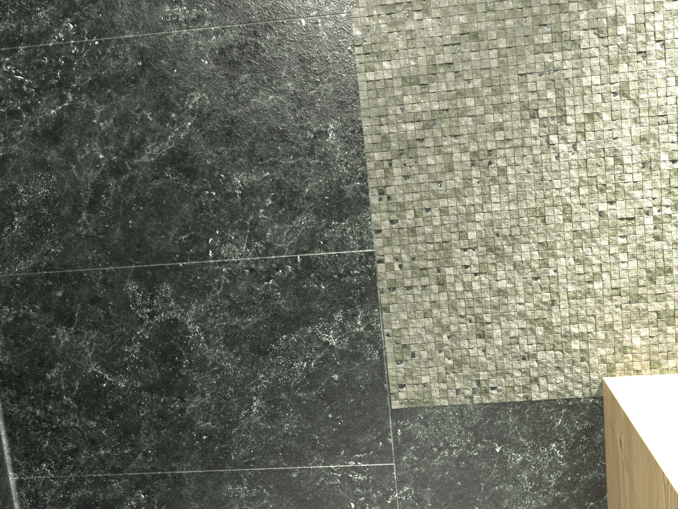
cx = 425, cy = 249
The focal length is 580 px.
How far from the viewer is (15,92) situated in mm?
1410

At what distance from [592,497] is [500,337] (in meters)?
0.47

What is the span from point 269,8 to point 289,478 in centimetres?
116

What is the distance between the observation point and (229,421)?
149cm

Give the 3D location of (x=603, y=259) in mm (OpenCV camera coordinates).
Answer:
(418, 22, 1360)

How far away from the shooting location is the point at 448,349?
1417 mm

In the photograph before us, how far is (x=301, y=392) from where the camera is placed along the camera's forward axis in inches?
57.6

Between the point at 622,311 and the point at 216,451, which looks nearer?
the point at 622,311

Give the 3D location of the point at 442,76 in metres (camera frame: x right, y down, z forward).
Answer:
(0.04, -0.40, 1.33)

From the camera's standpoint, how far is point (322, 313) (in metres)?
1.43

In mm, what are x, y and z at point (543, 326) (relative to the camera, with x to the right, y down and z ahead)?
(285, 184, 1395)

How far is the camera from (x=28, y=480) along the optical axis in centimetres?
155

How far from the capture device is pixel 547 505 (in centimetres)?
146

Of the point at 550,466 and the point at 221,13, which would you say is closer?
the point at 221,13

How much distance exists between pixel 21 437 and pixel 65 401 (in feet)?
0.55

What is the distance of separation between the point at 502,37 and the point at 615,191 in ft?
1.43

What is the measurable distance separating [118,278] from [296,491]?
71 centimetres

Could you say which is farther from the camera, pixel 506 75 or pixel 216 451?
pixel 216 451

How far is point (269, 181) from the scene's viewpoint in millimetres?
1395

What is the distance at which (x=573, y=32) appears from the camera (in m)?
1.30

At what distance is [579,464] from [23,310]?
4.80 ft
